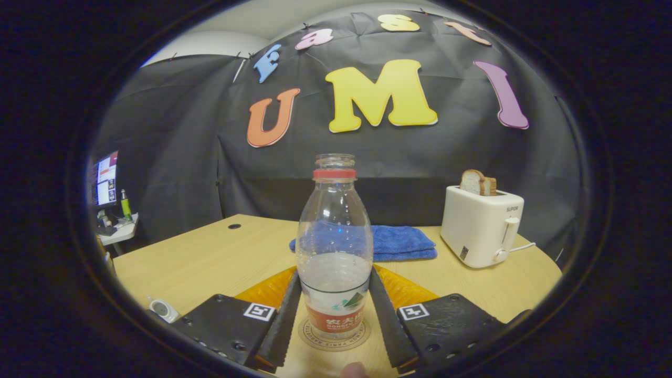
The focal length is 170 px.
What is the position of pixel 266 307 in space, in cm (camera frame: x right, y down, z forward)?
(-3.6, 6.6, 6.1)

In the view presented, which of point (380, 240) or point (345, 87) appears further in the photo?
point (345, 87)

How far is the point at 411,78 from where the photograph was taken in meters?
0.387

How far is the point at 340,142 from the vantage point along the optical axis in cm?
51.9

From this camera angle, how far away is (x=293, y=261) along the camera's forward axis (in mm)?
341

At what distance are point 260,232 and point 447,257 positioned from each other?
0.560 m

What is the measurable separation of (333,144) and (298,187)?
0.720ft

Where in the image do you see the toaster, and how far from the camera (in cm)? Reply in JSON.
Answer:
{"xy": [480, 230], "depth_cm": 21.4}

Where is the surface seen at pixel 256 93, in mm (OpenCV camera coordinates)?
(-467, -645, 719)

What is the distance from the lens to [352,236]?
0.339 ft

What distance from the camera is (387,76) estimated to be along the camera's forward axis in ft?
1.382

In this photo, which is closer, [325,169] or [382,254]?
[325,169]

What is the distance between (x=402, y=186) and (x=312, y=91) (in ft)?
1.751

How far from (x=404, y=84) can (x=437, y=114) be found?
0.514 ft

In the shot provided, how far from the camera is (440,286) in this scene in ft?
0.687

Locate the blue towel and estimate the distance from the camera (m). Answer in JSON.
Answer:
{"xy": [404, 241], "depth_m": 0.354}

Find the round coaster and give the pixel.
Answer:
(309,336)

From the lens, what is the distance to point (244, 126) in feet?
2.444

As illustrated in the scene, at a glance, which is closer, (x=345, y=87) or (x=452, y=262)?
(x=452, y=262)

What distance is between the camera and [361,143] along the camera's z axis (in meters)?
0.491

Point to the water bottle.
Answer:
[334, 236]
